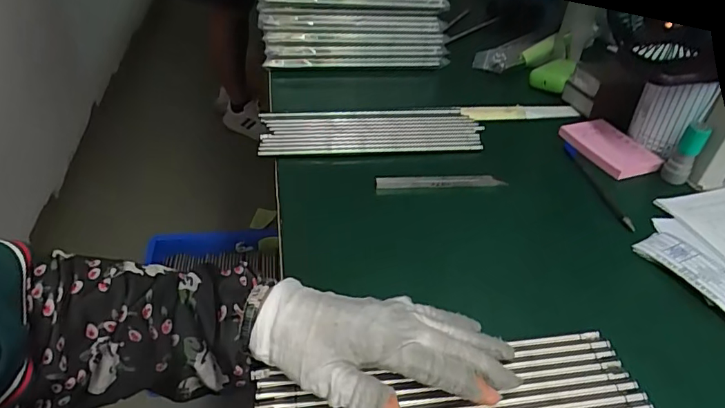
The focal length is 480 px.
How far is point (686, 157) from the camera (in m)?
0.489
